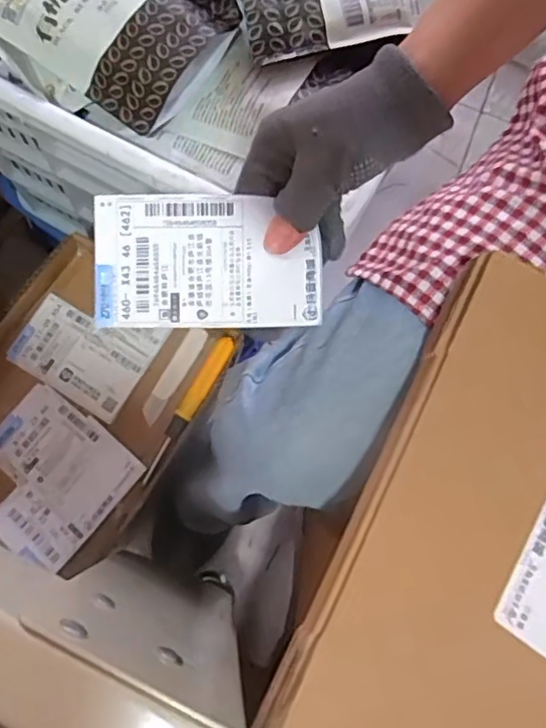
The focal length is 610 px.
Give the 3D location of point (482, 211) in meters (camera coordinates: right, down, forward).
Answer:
(0.135, -0.101, 0.403)

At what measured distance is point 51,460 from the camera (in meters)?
0.586

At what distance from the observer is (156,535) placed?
2.624 feet

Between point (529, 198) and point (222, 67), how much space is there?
0.252m

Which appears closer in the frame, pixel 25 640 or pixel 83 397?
pixel 25 640

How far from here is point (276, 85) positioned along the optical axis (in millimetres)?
453

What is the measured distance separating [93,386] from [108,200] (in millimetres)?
312

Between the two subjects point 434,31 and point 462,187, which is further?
point 462,187

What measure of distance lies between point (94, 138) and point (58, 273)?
0.726 feet

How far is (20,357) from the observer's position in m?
0.613

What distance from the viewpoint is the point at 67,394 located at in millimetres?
608

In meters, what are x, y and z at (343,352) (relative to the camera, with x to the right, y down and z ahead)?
(0.042, -0.009, 0.386)

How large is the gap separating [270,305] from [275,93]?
201 mm

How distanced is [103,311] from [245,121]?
0.680ft

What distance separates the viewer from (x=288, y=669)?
0.314 metres

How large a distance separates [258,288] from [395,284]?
98mm

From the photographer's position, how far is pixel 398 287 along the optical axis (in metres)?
0.393

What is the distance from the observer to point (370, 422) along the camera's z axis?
0.379 meters

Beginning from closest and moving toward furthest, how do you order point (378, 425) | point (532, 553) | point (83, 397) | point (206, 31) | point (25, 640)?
point (25, 640), point (532, 553), point (378, 425), point (206, 31), point (83, 397)

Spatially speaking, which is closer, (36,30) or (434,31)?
(434,31)

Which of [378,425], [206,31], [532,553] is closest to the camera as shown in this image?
[532,553]

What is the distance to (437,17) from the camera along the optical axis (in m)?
0.298

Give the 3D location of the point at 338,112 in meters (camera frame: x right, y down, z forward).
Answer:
(0.034, -0.130, 0.304)
